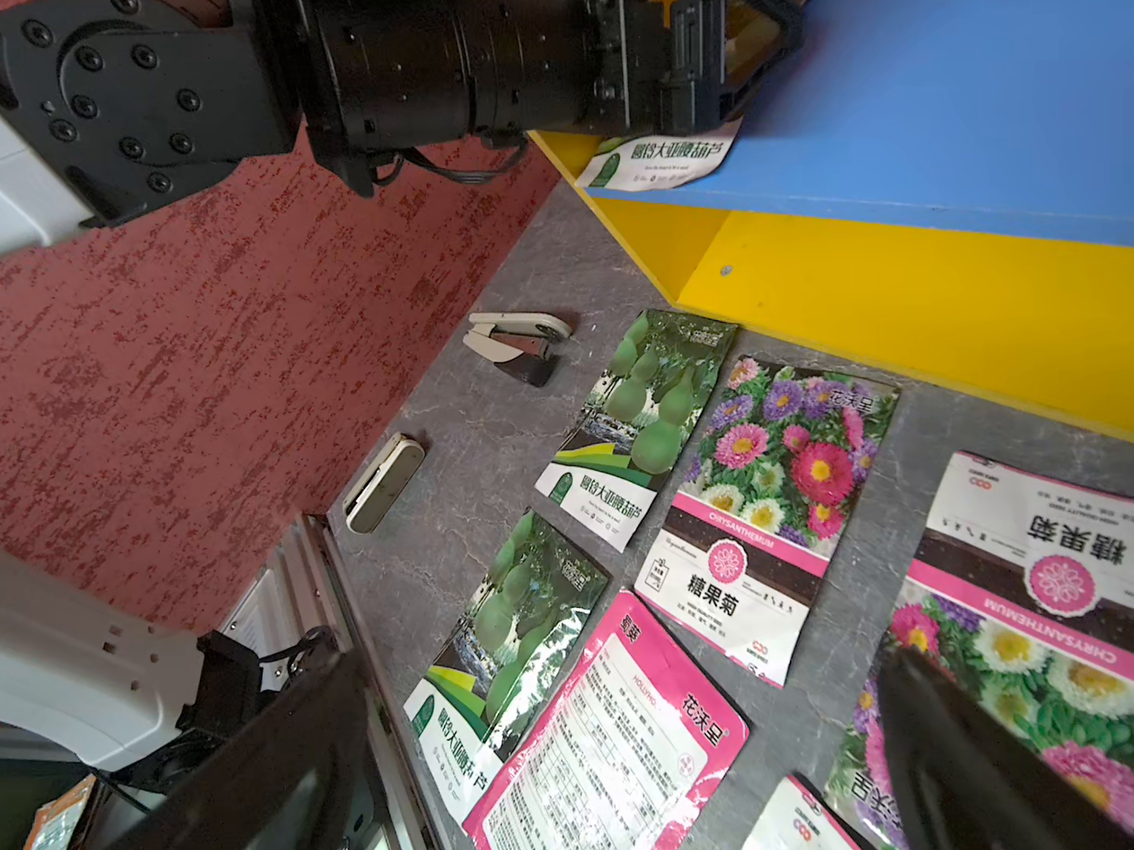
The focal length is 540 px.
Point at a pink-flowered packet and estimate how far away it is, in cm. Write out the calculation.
Pixel: (603, 791)
Edges: (540, 717), (694, 820)
Span in pixels = √((694 − 540)² + (820 − 717)²) = 185 px
Actual span ≈ 11.4 cm
Depth = focal length × actual span ÷ span in pixels = 540 × 11.4 ÷ 185 = 33.3 cm
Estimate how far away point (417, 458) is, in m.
0.583
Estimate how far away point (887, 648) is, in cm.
26.0
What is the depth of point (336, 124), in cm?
20.1
